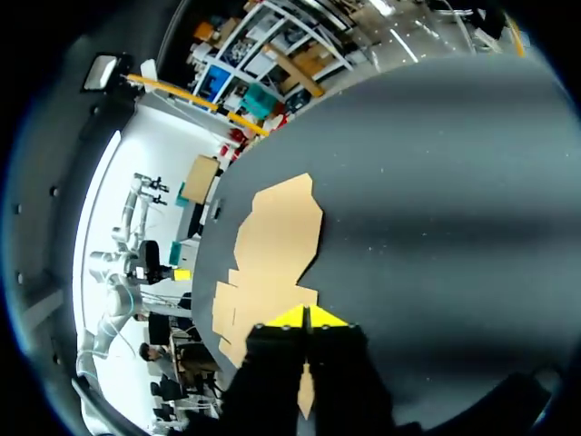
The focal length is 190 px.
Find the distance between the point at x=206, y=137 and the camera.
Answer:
294.5 cm
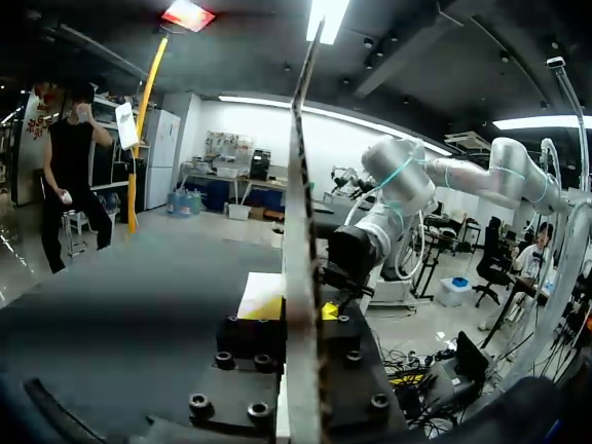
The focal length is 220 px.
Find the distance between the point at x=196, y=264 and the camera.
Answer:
50.1 cm
